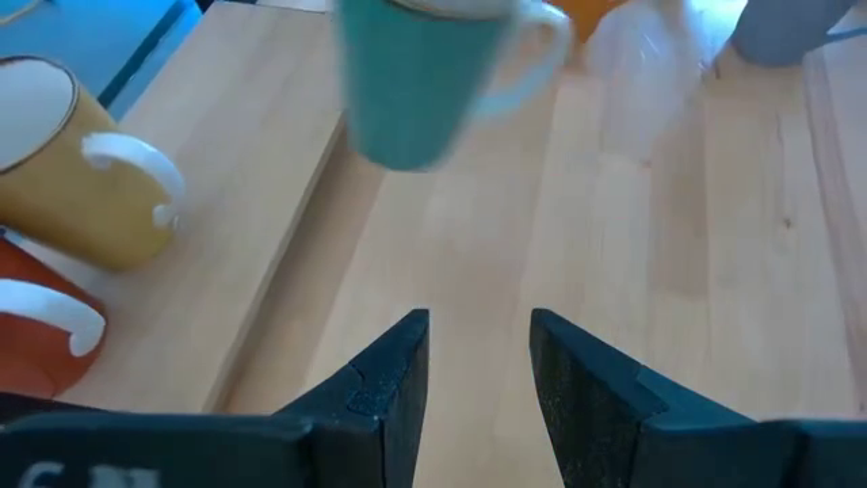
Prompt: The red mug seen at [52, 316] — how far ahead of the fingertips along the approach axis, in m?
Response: 0.108

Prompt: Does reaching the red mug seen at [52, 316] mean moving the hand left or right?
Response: left

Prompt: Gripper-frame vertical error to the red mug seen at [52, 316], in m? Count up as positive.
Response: -0.057

